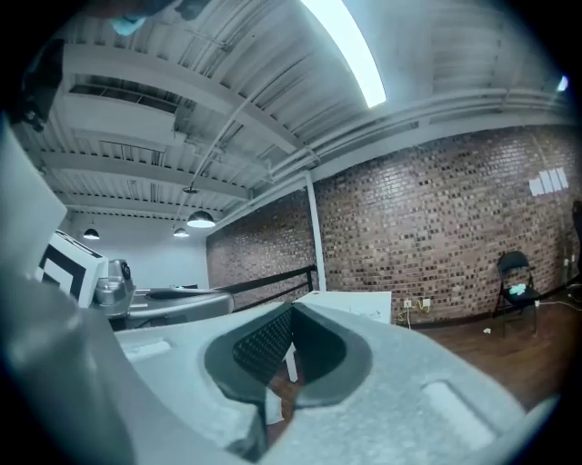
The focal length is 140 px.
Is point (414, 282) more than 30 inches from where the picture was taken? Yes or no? yes
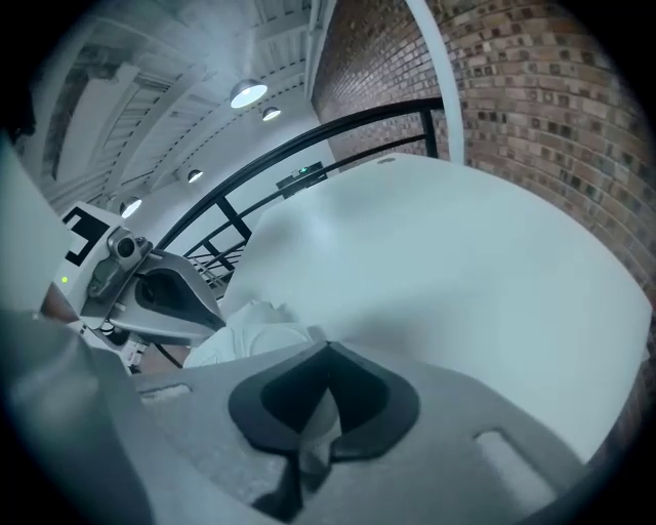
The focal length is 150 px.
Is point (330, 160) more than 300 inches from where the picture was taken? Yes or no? no
